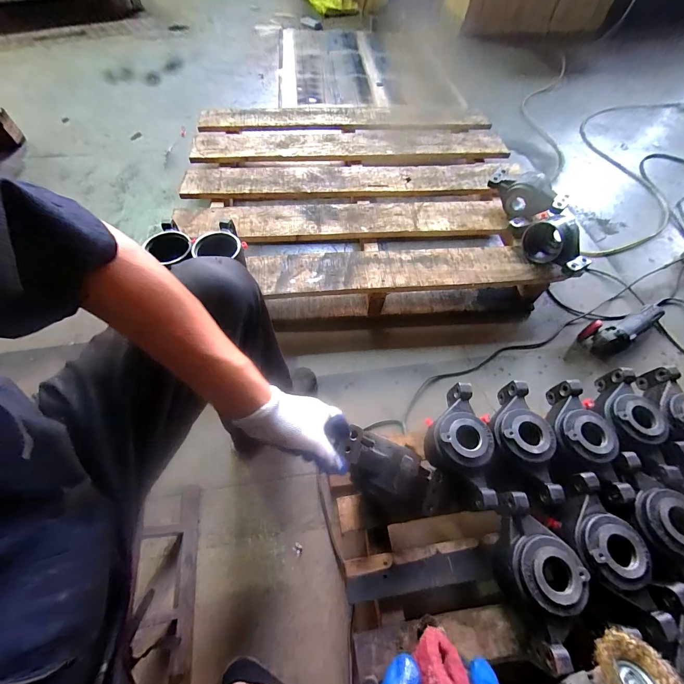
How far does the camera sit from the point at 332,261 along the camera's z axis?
35.35 inches

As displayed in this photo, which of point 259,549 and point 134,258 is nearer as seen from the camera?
point 134,258

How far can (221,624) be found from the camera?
604 mm

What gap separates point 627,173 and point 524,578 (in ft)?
6.006

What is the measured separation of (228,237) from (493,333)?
78.9cm

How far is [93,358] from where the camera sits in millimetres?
387

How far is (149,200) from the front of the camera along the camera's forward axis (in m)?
1.166

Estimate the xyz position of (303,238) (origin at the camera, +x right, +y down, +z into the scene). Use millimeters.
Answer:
(-116, -316, 973)

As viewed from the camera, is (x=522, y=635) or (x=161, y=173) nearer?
(x=522, y=635)

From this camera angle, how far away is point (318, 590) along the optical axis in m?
0.630

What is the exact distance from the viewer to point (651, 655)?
0.403 m

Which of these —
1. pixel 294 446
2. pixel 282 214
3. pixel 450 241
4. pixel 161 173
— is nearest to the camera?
pixel 294 446

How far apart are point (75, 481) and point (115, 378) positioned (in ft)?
0.372

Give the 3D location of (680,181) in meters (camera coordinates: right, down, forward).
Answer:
(1.573, -0.747, 1.488)

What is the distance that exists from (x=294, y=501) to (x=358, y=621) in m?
0.245

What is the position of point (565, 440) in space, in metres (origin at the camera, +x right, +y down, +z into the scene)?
(0.423, 0.185, 0.605)

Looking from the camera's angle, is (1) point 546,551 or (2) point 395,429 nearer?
(1) point 546,551

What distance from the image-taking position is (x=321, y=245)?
3.646ft

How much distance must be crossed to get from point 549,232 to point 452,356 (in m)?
0.495

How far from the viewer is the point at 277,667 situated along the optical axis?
22.14 inches

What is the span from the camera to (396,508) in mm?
604

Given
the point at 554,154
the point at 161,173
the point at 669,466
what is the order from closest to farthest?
the point at 669,466 < the point at 161,173 < the point at 554,154

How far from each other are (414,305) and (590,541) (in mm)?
651
